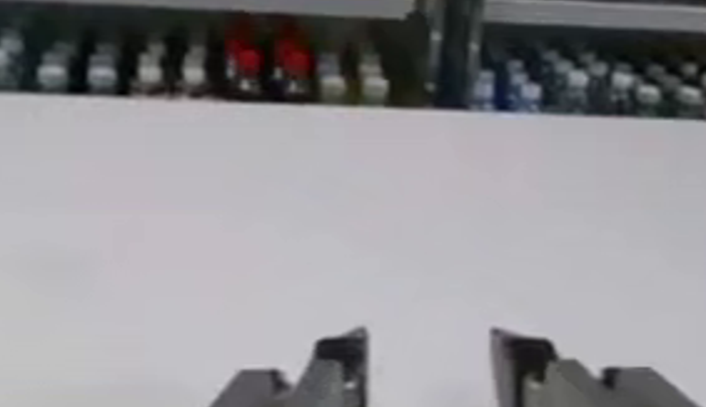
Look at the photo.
Input: Depth estimate for the spot at pixel column 168, row 220, please.
[A] 1137 mm [B] 437 mm [C] 705 mm
Output: B
Input: depth of the spot at pixel column 562, row 168
[A] 1160 mm [B] 528 mm
Output: B
Input: Guess how far the spot at pixel column 210, row 378 is from the lens.
[A] 160 mm [B] 337 mm
Output: B
Input: How far does the camera sit from the spot at pixel column 480, row 300?
[A] 204 mm [B] 106 mm [C] 390 mm [D] 746 mm
Output: C
Input: i need the depth for the spot at pixel column 170, row 128
[A] 1155 mm [B] 531 mm [C] 244 mm
Output: B
